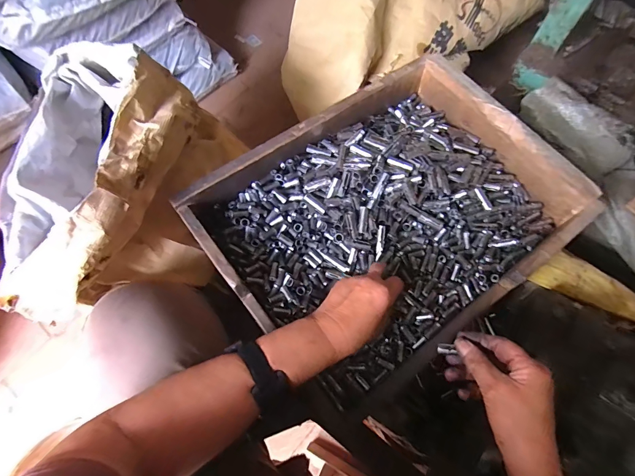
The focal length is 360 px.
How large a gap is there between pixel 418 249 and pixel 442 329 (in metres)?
0.121

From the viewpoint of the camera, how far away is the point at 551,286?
1.661 ft

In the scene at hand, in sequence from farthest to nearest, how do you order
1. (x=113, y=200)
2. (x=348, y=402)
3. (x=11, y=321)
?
1. (x=11, y=321)
2. (x=348, y=402)
3. (x=113, y=200)

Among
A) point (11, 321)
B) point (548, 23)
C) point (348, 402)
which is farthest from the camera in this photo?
point (11, 321)

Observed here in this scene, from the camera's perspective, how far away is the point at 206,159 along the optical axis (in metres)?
0.533

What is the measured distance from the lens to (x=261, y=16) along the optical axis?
1.240m

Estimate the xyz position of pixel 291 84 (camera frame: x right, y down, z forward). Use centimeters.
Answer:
(-6.1, -36.4, 85.2)

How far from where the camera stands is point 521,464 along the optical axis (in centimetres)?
29.8

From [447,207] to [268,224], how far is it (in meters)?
0.261

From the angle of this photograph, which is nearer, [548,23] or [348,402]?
[348,402]

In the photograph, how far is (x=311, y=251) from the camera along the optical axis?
0.517m

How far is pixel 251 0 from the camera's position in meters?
1.270

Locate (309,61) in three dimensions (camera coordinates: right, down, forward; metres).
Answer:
(-0.015, -0.373, 0.756)

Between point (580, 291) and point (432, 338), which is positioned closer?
point (432, 338)

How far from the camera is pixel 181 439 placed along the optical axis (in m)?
0.319

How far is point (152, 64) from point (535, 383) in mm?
596

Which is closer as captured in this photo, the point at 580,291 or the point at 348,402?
the point at 348,402

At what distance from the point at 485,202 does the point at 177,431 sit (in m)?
0.463

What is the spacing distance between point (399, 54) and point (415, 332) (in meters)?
0.586

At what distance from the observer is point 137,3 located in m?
0.858

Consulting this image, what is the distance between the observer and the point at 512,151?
1.637 feet

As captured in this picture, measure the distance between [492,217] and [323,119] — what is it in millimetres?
283

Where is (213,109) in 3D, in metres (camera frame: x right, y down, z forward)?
(-0.306, -0.382, 1.073)
